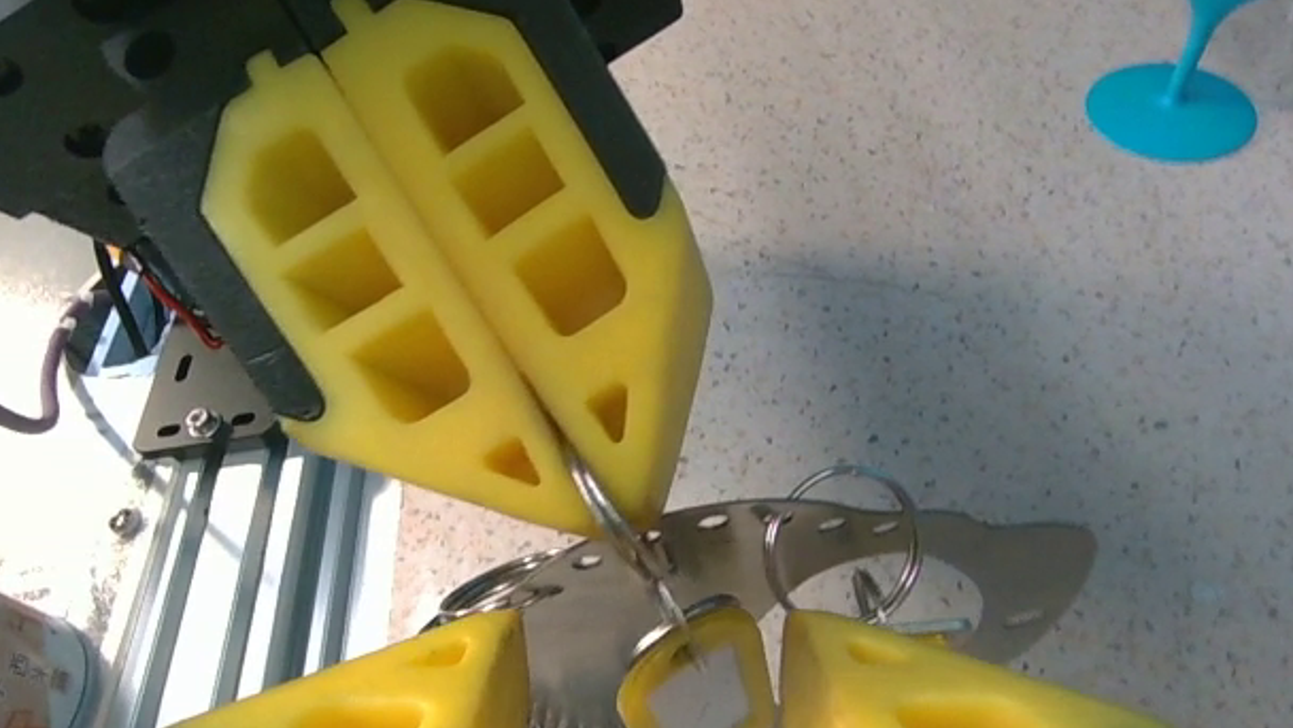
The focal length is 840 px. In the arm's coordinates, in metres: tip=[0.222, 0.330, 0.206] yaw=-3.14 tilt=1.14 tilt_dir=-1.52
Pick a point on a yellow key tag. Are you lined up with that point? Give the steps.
Yellow key tag: at (696, 699)
Where the gripper would land if lowered straight down: (663, 680)
Error right in the picture ≈ 0.003 m
Error up in the picture ≈ -0.001 m
Picture right, in the arm's axes = (cos(yaw), sin(yaw)) = (cos(-3.14), sin(-3.14)) = (-1.000, -0.002)
Picture up, in the arm's axes = (-sin(yaw), cos(yaw)) = (0.002, -1.000)
Move = error right × picture right + error up × picture up = 0.003 × (-1.000, -0.002) + (-0.001) × (0.002, -1.000) = (-0.003, 0.001) m
Target = tip + move = (0.222, 0.330) + (-0.003, 0.001) = (0.219, 0.331) m
Length of the move = √((-0.003)² + 0.001²) = 0.003 m
Lined up (within 0.02 m)? 0.003 < 0.02, so yes
